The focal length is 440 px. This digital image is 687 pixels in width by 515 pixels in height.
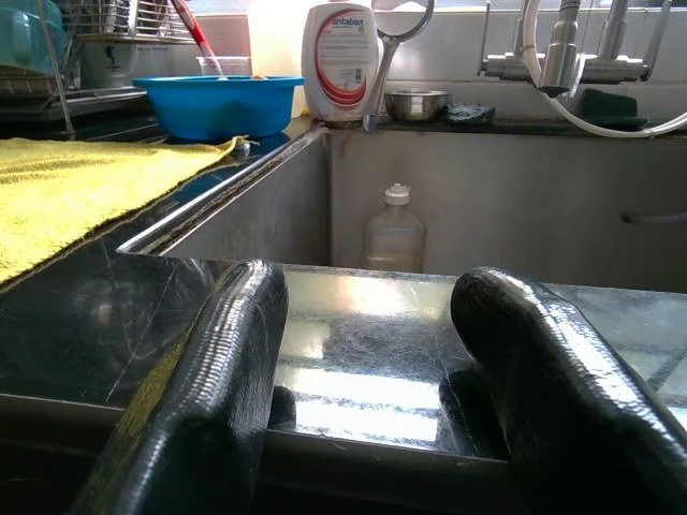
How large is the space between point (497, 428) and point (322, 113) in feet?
1.654

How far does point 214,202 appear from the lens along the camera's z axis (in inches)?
10.09

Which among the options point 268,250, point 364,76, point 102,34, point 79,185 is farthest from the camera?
point 364,76

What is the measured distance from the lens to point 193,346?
0.218ft

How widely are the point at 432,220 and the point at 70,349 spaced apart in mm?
507

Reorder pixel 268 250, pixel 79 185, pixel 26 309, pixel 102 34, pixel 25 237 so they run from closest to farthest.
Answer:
pixel 26 309 < pixel 25 237 < pixel 79 185 < pixel 268 250 < pixel 102 34

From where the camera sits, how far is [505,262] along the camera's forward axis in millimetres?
590

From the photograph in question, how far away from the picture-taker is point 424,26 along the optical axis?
51.5 centimetres

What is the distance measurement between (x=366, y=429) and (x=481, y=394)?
28 millimetres

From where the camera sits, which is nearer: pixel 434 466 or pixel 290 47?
pixel 434 466

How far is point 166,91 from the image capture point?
15.13 inches

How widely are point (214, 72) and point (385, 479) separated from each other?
0.592m

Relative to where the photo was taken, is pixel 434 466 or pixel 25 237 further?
pixel 25 237

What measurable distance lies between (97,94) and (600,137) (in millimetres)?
584

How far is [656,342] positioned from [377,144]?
18.40 inches

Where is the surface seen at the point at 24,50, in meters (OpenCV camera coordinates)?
(-0.321, -0.205, 0.424)

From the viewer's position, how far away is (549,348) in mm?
67

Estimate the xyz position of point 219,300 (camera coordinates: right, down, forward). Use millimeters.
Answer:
(-24, 8, 80)

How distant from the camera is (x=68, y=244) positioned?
18.1 centimetres

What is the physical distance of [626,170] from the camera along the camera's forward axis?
517 mm

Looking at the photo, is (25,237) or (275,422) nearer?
(275,422)

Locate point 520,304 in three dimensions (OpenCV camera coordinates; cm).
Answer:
(3.1, 0.9, 8.0)

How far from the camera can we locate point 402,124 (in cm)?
53.3
